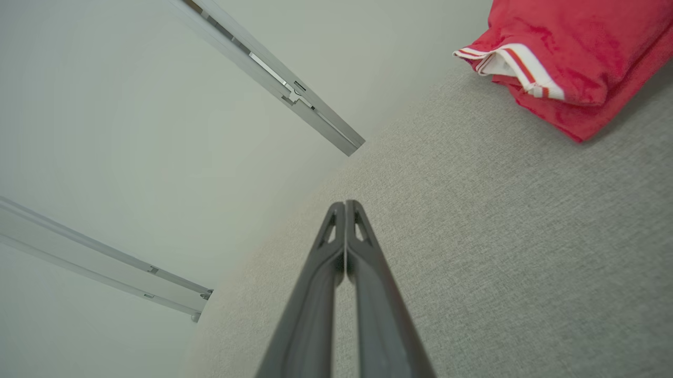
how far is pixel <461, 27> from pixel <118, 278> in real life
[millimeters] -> 1521
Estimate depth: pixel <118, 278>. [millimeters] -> 1073
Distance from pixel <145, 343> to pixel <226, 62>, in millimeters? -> 1254
